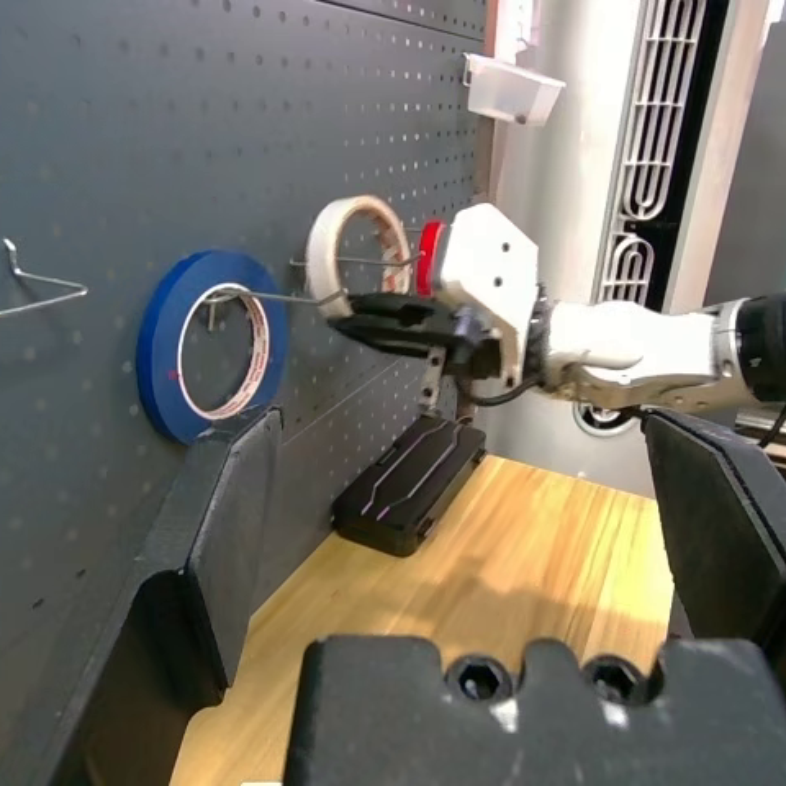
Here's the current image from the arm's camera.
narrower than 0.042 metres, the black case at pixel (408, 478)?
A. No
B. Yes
A
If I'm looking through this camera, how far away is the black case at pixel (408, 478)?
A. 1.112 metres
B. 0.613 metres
B
